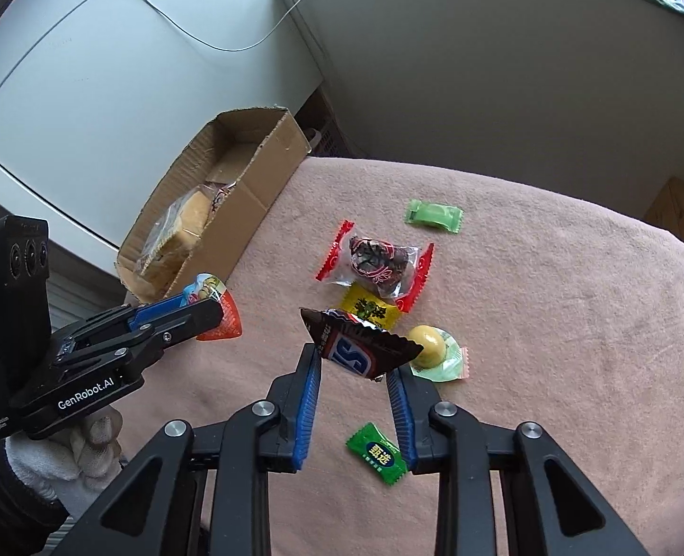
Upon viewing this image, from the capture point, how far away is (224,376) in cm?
24.9

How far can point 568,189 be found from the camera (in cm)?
61.1

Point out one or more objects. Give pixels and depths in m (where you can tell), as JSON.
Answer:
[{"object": "dark green candy", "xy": [377, 454], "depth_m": 0.176}, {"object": "yellow jelly cup", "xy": [431, 347], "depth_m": 0.181}, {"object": "light green candy", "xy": [436, 216], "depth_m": 0.233}, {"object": "red-ended clear packet", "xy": [377, 264]}, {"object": "pink cloth", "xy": [562, 312], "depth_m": 0.171}, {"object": "yellow candy", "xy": [370, 309], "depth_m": 0.216}]

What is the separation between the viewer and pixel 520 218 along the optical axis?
0.209 meters

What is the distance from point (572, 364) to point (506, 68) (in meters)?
0.583

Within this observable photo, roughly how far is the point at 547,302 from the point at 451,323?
0.078 meters

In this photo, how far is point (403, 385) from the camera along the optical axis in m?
0.090

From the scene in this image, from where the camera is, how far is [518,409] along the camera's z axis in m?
0.159

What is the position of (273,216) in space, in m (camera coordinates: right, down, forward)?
(-0.074, -0.066, 0.307)

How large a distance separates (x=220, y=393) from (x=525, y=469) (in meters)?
0.258

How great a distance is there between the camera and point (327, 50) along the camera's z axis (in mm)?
556

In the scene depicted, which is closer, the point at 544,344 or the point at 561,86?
the point at 544,344

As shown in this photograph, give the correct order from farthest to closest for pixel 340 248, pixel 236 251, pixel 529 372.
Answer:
1. pixel 236 251
2. pixel 340 248
3. pixel 529 372

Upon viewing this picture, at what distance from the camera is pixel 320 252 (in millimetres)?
265

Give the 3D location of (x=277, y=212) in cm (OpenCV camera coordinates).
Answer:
(-7.0, -7.1, 30.6)

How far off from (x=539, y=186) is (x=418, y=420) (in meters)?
0.857

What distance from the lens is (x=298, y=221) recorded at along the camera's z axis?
28.8cm

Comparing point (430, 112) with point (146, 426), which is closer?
point (146, 426)
